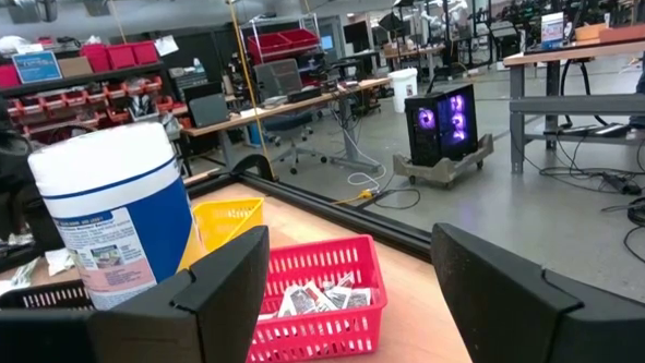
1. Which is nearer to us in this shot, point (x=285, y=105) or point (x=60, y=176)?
point (x=60, y=176)
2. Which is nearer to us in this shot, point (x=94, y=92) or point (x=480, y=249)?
point (x=480, y=249)
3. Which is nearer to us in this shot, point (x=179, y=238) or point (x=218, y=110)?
point (x=179, y=238)
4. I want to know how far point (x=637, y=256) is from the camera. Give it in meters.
1.50
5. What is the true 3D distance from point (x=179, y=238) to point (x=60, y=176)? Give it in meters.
0.10
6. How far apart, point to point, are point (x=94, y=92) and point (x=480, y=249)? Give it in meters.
2.12
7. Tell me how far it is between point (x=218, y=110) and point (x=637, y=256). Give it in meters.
2.24
